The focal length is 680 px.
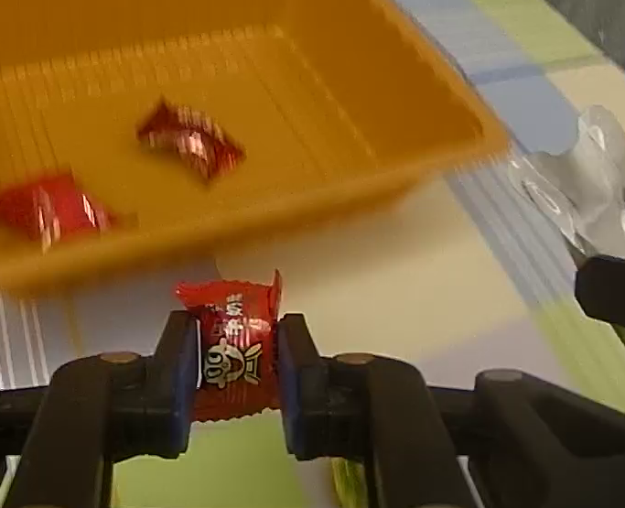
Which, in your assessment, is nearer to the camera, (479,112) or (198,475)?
(198,475)

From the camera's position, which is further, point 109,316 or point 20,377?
point 109,316

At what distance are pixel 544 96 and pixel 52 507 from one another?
1.543ft

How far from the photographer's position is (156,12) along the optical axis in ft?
1.273

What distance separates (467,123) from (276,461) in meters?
0.189

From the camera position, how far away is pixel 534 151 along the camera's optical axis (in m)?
0.428

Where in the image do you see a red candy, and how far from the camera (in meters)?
(230, 346), 0.145 meters

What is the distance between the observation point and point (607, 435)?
0.084 meters

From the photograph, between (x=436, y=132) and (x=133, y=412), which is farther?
(x=436, y=132)

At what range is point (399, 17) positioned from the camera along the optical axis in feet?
1.213

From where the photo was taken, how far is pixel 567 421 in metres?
0.089

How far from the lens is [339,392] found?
0.106 meters

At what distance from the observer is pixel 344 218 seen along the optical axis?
35.0 cm

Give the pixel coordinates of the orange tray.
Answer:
[2, 252]

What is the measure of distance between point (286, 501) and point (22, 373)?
0.391ft

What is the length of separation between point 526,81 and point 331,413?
43.0cm

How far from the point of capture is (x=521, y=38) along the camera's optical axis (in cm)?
51.1

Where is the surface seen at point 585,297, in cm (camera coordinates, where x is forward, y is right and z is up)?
(19.8, 8.4, -1.5)

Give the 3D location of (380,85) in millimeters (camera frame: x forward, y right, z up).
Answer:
(383, 40, 96)
